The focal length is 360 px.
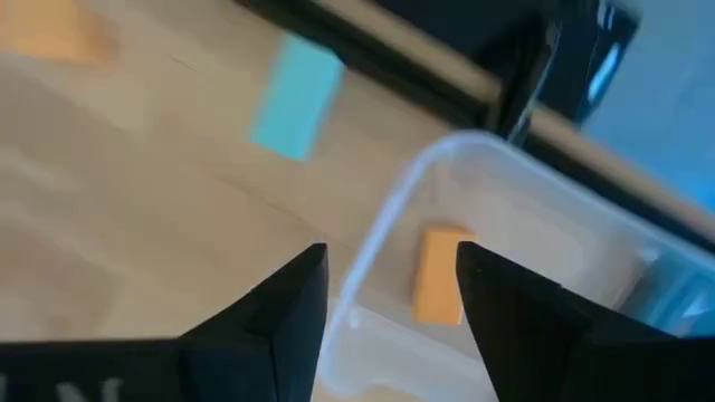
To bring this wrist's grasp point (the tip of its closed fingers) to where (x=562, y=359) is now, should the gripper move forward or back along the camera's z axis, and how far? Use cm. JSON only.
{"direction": "back", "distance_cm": 4.9}

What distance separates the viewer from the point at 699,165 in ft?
0.79

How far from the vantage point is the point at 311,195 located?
9.68 inches

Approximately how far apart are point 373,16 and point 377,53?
0.072ft

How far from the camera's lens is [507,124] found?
22.0cm

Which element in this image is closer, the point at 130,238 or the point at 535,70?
the point at 535,70

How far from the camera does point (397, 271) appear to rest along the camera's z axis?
255mm

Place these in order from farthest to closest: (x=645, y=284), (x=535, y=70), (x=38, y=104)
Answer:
(x=645, y=284) → (x=38, y=104) → (x=535, y=70)

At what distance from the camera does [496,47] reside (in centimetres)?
22.4

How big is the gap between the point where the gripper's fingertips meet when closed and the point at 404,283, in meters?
0.15

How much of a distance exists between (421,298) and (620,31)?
0.695 feet

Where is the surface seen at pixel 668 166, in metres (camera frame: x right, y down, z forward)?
(0.211, -0.022, 0.241)

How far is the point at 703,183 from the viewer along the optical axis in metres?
0.24

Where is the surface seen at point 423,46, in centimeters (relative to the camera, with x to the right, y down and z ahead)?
(4.2, -9.5, 22.2)

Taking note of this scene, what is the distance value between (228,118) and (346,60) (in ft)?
0.28

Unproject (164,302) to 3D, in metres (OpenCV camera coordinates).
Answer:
(-0.138, 0.074, 0.258)

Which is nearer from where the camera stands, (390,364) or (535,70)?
(535,70)

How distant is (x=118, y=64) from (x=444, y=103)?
21.1 cm

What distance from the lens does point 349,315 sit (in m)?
0.26

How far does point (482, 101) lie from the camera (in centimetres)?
22.6

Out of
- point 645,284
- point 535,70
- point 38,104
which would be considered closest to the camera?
point 535,70

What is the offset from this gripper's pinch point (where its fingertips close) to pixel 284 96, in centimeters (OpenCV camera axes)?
(-5.1, -7.7, 9.5)

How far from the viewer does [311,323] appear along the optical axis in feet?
0.26

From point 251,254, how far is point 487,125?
0.18 metres

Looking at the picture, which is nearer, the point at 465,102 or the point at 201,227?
the point at 465,102

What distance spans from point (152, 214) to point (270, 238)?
83 millimetres

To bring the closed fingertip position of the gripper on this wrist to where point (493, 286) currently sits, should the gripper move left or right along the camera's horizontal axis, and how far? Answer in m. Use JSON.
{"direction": "right", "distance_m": 0.021}
